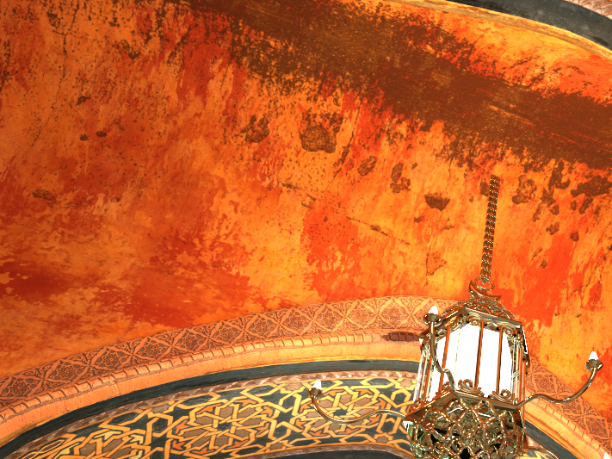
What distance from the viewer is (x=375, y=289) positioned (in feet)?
14.6

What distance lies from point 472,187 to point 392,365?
119 centimetres

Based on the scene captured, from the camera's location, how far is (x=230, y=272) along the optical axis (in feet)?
14.7

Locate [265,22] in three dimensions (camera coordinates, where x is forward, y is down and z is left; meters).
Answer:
(4.24, -1.10, 0.21)

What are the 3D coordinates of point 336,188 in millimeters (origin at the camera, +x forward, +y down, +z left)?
(4584, -249, -185)

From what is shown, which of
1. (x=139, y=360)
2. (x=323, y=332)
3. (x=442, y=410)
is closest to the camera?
(x=442, y=410)

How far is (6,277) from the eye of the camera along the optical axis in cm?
428

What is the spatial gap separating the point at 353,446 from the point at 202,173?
78.2 inches

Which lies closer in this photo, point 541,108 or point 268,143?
point 541,108

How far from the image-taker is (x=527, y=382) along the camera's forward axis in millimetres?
4174

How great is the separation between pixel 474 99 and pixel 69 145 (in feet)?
7.49

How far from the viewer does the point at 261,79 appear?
14.7 ft

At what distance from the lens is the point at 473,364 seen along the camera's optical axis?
2.78m

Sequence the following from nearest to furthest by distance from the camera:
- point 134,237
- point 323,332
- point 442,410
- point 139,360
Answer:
point 442,410 < point 139,360 < point 323,332 < point 134,237

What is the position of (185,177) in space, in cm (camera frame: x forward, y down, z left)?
(463, -29, 67)

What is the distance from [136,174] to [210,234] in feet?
1.76

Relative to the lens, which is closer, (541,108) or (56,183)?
(541,108)

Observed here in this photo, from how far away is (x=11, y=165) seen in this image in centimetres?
465

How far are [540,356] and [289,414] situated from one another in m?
1.56

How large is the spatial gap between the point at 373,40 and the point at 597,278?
203 cm

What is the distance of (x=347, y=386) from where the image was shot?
14.6ft

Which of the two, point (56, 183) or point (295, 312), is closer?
point (295, 312)

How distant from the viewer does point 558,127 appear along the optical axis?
4113mm
